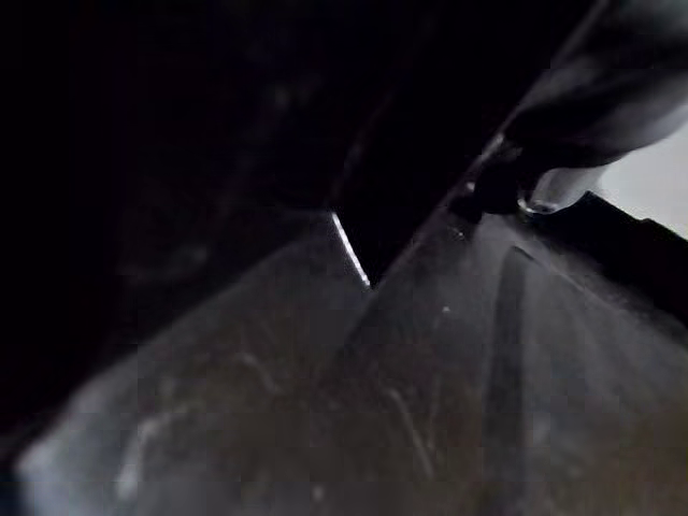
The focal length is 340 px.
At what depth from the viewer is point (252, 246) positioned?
0.070 meters

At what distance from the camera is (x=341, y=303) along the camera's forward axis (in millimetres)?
72

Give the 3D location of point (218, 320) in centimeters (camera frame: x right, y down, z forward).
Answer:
(-2.4, 0.8, 6.1)

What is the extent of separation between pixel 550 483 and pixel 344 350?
4.9 cm

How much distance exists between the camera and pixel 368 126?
64mm

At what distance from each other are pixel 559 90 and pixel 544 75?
1.5cm

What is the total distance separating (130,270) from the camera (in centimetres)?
6.0

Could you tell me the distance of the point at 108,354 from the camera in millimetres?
55

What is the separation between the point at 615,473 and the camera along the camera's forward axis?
0.242 ft

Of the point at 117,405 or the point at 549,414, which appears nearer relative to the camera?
the point at 117,405

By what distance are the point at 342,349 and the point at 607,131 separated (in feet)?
0.214

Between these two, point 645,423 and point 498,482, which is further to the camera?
point 645,423

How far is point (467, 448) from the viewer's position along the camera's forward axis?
6.5 centimetres

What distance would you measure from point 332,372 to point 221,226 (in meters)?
0.036

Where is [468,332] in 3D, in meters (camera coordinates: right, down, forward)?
(0.030, 0.014, 0.085)

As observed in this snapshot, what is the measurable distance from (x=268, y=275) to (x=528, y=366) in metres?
0.073

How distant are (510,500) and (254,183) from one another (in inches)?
2.99

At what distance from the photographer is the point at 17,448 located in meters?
0.044

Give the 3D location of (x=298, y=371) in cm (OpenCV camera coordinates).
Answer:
(-1.0, 1.7, 6.1)

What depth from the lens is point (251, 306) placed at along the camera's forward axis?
0.211 ft

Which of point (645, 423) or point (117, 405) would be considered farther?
point (645, 423)
